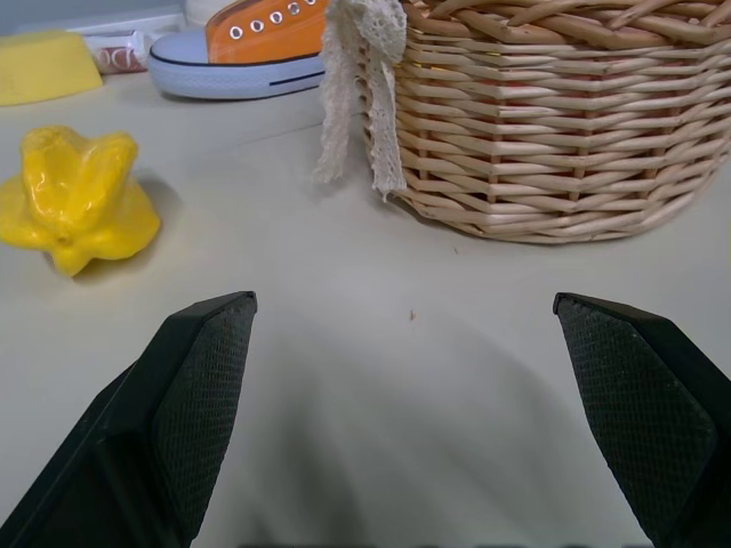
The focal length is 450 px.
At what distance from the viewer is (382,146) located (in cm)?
20.9

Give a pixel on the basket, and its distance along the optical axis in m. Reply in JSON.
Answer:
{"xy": [538, 127], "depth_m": 0.174}

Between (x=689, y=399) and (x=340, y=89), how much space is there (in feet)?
0.648

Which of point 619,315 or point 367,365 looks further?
point 367,365

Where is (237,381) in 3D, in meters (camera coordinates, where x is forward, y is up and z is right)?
(0.091, -0.021, -0.026)

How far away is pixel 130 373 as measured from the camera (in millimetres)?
66

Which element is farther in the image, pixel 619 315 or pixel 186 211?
pixel 186 211

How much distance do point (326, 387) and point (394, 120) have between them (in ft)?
0.385

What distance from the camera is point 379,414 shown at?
0.460 ft

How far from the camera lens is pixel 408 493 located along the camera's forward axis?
12.1cm

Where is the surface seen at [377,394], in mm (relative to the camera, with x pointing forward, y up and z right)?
(146, -38, 4)

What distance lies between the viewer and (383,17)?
6.76 inches

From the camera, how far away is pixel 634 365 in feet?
0.239

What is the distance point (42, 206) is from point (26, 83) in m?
0.321

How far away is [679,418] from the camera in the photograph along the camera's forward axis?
0.204 feet

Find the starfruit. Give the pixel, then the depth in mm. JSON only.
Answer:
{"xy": [75, 199], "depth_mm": 191}

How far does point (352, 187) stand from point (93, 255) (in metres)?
0.134

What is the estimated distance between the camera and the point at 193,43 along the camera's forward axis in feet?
1.233

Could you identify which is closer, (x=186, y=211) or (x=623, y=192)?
(x=623, y=192)
